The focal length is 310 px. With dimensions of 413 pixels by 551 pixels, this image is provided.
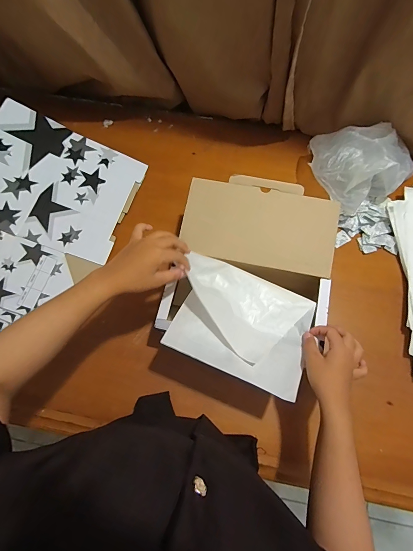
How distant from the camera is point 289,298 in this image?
20.48 inches

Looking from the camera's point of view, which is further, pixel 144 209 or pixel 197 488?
pixel 144 209

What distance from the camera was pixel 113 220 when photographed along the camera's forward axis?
68.3 cm

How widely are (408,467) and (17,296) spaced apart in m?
0.77

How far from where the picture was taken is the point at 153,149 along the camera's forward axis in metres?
0.75

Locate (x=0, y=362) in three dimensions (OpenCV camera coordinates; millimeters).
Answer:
(-233, 99, 345)

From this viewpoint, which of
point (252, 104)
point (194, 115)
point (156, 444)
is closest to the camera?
point (156, 444)

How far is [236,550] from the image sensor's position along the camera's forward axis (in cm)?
22.1

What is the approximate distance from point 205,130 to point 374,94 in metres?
0.38

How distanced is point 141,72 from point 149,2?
13.9 centimetres

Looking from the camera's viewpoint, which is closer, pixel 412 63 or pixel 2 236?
pixel 412 63

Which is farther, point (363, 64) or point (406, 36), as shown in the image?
point (363, 64)

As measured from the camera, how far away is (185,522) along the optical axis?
22.6 centimetres

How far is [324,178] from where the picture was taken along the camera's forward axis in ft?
2.03

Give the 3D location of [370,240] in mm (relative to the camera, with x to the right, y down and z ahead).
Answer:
(353, -75, 657)

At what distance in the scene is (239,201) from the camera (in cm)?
56.5

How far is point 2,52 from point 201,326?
0.81 m

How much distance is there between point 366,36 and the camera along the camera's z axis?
1.699 feet

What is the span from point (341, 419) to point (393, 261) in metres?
0.39

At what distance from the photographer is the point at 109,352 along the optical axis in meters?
0.60

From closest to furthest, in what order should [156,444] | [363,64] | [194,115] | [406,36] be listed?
[156,444], [406,36], [363,64], [194,115]

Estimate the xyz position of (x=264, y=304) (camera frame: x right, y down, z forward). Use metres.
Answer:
(0.097, 0.049, 0.516)

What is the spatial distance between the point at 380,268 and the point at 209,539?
0.59 metres
